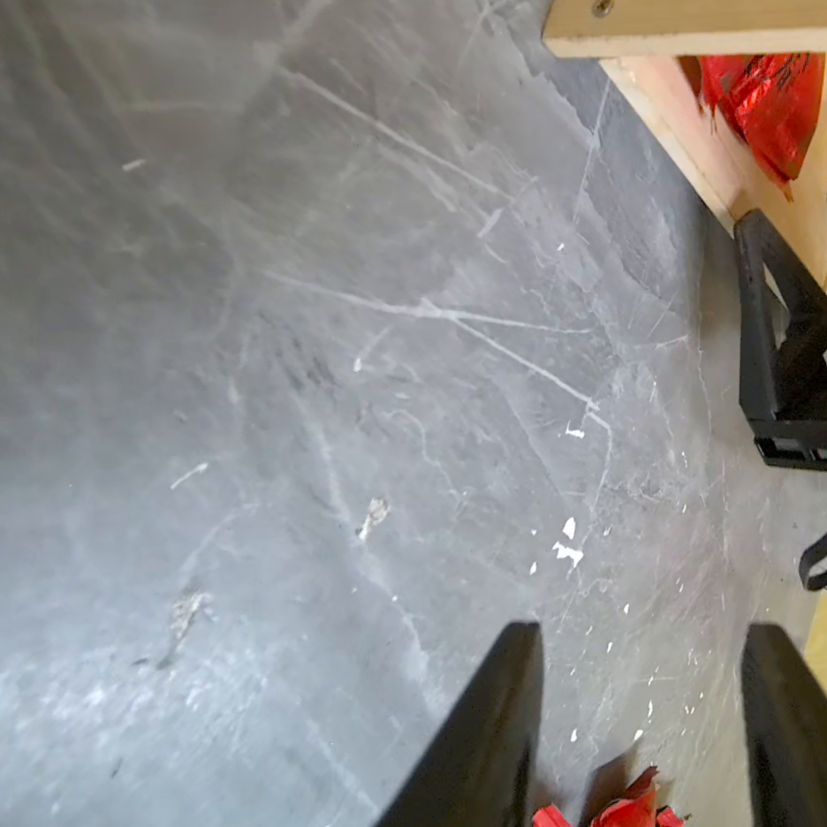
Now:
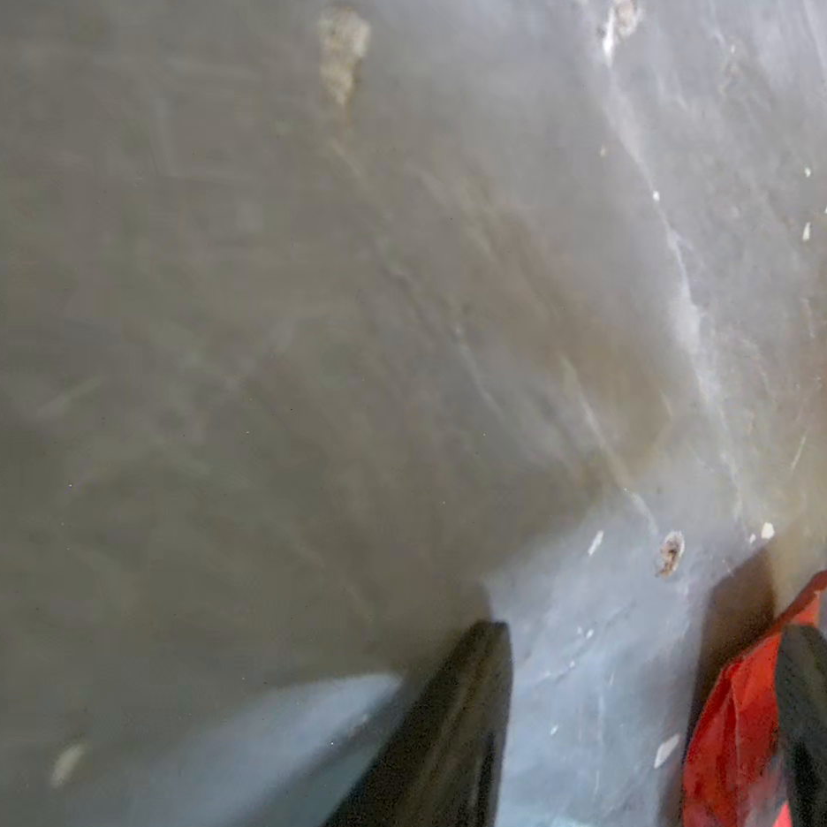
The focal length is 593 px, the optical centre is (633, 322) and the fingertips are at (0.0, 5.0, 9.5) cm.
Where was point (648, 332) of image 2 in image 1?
[381, 681]
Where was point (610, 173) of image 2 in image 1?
[358, 600]
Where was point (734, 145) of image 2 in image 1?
[464, 544]
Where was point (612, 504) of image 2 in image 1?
[339, 803]
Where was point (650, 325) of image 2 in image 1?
[384, 676]
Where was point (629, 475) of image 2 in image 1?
[356, 779]
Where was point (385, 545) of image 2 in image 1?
out of view
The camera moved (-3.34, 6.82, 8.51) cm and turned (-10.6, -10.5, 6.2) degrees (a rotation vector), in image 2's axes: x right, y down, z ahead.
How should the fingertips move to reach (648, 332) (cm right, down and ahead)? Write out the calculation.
In image 1: (381, 681)
Lens distortion: small, but non-square pixels can throw off triangulation
Depth by eye ≈ 11.4 cm
Right of the camera = (x − centre x) × depth / focal length = (648 − 633) × 11.4 / 593 = 0.3 cm
Down from the camera = (y − centre y) × depth / focal length = (332 − 322) × 11.4 / 593 = 0.2 cm
Offset = (right, down, depth) − fingertips = (0.3, 0.2, 11.4) − (0.0, 5.0, 9.5) = (0.3, -4.8, 1.9) cm
Between the fingers? no
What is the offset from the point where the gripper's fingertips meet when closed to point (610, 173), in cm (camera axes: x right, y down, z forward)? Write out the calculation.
In image 1: (358, 600)
Lens distortion: small, but non-square pixels can throw off triangulation
Depth by eye ≈ 9.8 cm
Right of the camera ≈ -0.4 cm
Down from the camera ≈ -2.3 cm
Offset = (right, down, depth) − fingertips = (-0.4, -2.3, 9.8) − (0.0, 5.0, 9.5) = (-0.4, -7.3, 0.3) cm
Between the fingers? no
